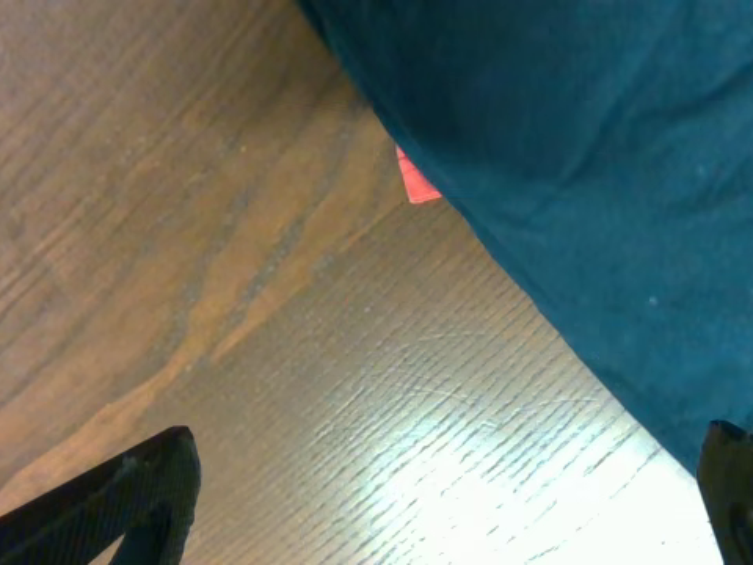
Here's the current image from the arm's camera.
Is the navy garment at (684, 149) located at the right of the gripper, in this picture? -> yes
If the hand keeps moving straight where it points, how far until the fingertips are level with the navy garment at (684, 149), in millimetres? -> about 134 mm
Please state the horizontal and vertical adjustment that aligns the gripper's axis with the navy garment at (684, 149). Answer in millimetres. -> 95 mm to the right, then 35 mm up
